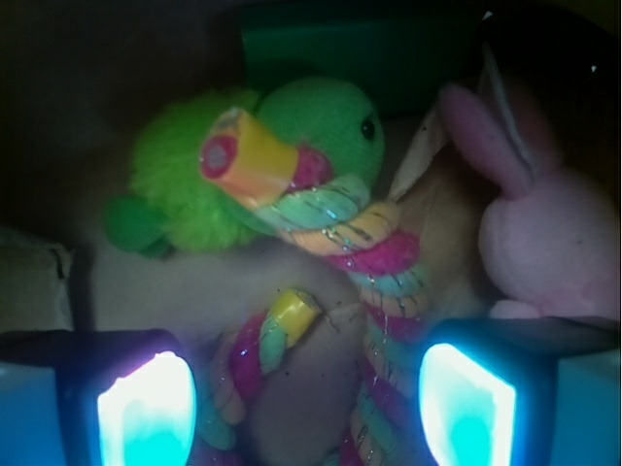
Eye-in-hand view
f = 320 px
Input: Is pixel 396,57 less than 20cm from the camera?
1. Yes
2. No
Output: 1
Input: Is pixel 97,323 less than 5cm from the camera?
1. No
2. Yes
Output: 1
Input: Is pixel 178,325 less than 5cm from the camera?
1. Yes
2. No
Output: 2
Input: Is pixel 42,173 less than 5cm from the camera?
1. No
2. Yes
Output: 1
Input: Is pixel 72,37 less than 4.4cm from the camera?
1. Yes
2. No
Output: 2
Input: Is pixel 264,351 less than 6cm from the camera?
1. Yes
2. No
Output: 2
